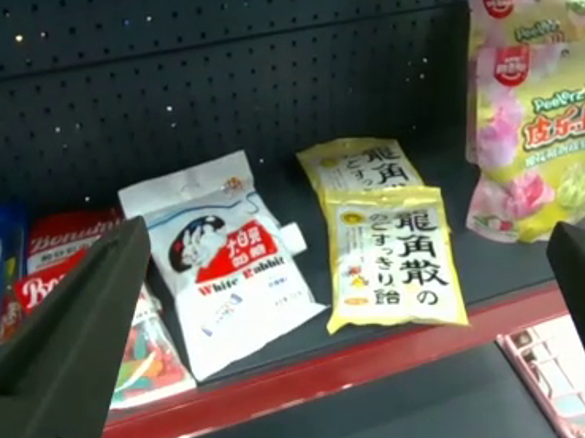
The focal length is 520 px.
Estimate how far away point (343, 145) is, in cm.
66.4
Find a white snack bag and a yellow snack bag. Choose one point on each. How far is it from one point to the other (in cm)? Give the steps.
White snack bag: pixel (221, 246), depth: about 50.6 cm
Yellow snack bag: pixel (389, 235), depth: about 54.3 cm
Gap across the image: about 16.9 cm
Depth gap = 54.3 - 50.6 = 3.7 cm
Straight-line distance = sqrt(gap across the image^2 + depth gap^2) = sqrt(16.9^2 + 3.7^2) = 17.3 cm
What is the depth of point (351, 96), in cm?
63.3
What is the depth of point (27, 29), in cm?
47.1
